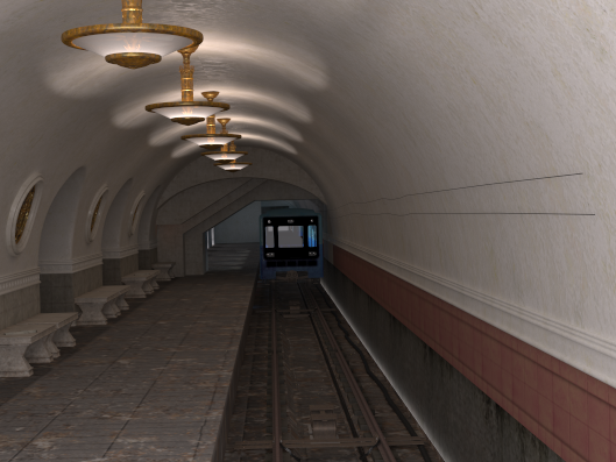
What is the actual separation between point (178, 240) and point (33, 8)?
2445 centimetres

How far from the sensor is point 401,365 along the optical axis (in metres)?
16.5

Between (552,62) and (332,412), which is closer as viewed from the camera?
(552,62)

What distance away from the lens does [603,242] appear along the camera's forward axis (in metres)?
5.77

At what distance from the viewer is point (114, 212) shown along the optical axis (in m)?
24.6

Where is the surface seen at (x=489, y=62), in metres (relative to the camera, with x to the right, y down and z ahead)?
(1.10, -1.03, 6.31)

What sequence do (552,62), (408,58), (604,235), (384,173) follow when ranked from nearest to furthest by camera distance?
(552,62), (604,235), (408,58), (384,173)

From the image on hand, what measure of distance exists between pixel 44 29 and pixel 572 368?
573cm

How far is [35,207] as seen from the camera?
14.9m

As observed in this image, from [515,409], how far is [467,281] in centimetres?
205

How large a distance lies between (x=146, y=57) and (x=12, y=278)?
7987 millimetres

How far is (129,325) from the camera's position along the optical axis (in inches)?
739

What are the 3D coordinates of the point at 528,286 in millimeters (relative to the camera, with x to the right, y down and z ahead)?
(1630, 415, 7706)

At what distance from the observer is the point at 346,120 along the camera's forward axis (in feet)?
46.1

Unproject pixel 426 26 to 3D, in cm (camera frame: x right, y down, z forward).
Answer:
(79, -136, 690)

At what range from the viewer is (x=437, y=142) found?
31.1 ft

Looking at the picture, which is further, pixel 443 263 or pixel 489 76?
pixel 443 263

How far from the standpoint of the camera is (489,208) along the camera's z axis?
8.50 m

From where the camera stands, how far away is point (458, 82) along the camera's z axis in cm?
734

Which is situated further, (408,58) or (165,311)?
(165,311)

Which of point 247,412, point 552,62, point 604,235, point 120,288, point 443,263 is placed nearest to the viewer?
point 552,62

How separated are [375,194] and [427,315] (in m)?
4.30

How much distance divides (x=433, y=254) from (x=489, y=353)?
9.73 feet
